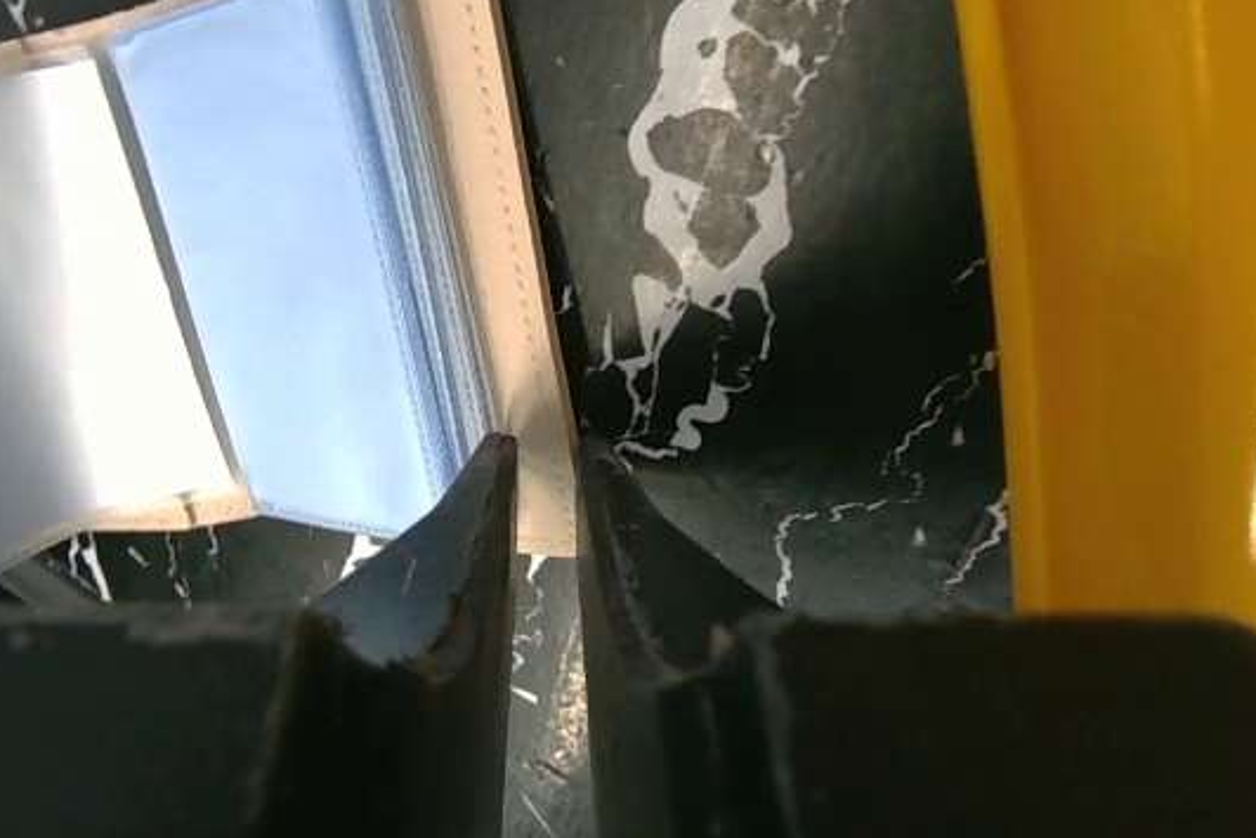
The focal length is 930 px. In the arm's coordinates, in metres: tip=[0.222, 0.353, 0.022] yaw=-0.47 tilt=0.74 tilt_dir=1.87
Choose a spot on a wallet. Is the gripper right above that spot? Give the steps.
Wallet: at (185, 260)
Where the gripper would land: (558, 455)
Gap right in the image ≈ -0.074 m
Gap up in the image ≈ 0.025 m
Image right, in the arm's axes = (cos(yaw), sin(yaw)) = (cos(-0.47), sin(-0.47)) = (0.892, -0.453)
Image up, in the arm's axes = (-sin(yaw), cos(yaw)) = (0.453, 0.892)
Move = gap right × image right + gap up × image up = -0.074 × (0.892, -0.453) + 0.025 × (0.453, 0.892) = (-0.055, 0.056) m
New position = tip + move = (0.222, 0.353) + (-0.055, 0.056) = (0.167, 0.409) m
Length of the move = √((-0.055)² + 0.056²) = 0.078 m
Lined up (within 0.02 m)? 0.078 ≥ 0.02, so no
